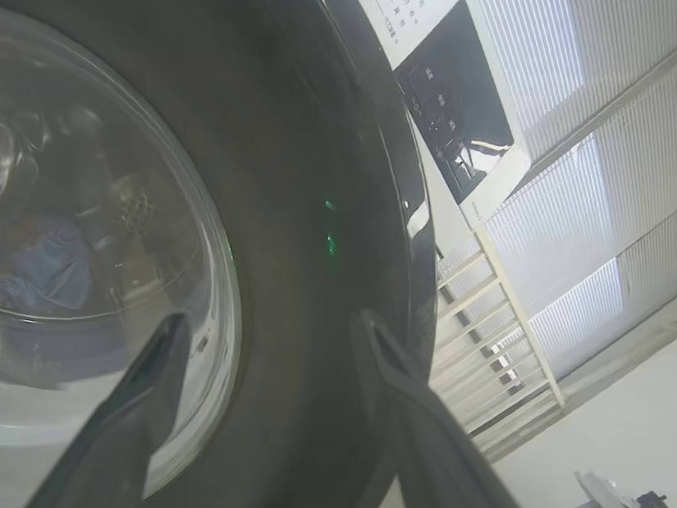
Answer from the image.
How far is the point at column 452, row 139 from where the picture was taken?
~34.3 cm.

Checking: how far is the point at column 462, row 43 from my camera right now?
~30.3 cm.

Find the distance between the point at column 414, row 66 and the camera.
~29.2 cm.

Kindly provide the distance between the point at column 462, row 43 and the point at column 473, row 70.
~2.6 cm.

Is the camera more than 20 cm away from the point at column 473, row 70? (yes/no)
Yes.

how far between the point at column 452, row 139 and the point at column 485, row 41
~7.4 cm.

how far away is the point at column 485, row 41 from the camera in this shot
~31.2 cm.

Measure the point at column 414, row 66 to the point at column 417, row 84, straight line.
~1.3 cm.

